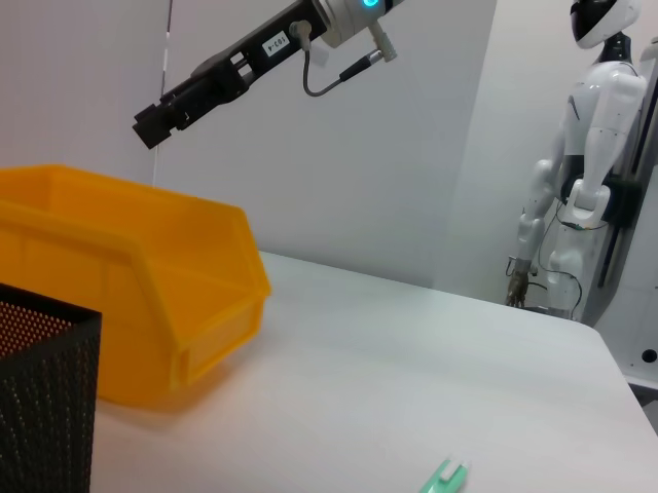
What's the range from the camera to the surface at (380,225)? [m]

It's 0.815 metres away.

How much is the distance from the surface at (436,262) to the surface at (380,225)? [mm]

approx 86 millimetres

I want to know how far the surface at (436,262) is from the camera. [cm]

Maybe 81.0 centimetres.

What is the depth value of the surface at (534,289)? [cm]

Depth: 237.5 centimetres.

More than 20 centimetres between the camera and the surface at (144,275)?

Yes

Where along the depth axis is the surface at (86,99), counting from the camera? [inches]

I'd say 26.7 inches.

